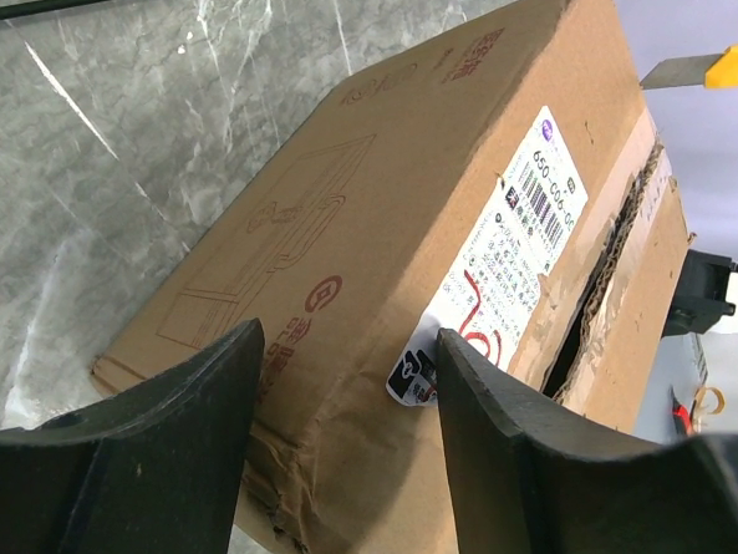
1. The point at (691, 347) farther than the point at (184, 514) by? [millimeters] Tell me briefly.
Something like 841 millimetres.
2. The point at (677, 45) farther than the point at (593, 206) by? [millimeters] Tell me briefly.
Something like 406 millimetres.
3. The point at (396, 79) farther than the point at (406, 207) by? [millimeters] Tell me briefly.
Something like 94 millimetres.
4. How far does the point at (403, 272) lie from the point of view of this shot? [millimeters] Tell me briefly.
Maybe 139 millimetres.
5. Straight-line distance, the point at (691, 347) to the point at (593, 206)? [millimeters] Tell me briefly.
Somewhere around 903 millimetres.
